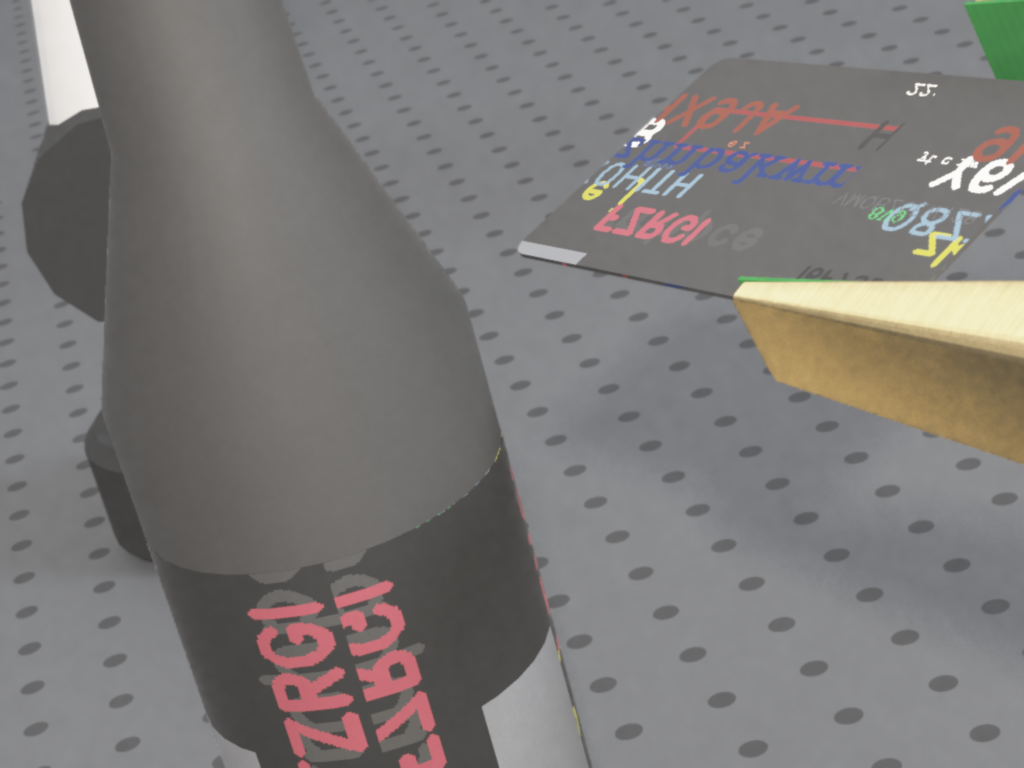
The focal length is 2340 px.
Between the point at [739, 331] and the card at [798, 179], the distance is 0.319 m.
The point at [193, 42] and the point at [771, 542] are 0.266 m apart.
The z-distance from the camera to the card at [798, 179] is 0.359 m.
Straight-line distance, the point at [294, 744] to the point at [694, 135]: 0.118 m.
A string stretched from the point at [592, 466] to the point at [887, 336] would measure 0.324 m.
Of the point at [771, 542] and the point at [739, 331], the more remote from the camera is the point at [739, 331].
The range from the camera to the point at [193, 42] is 0.335 m.
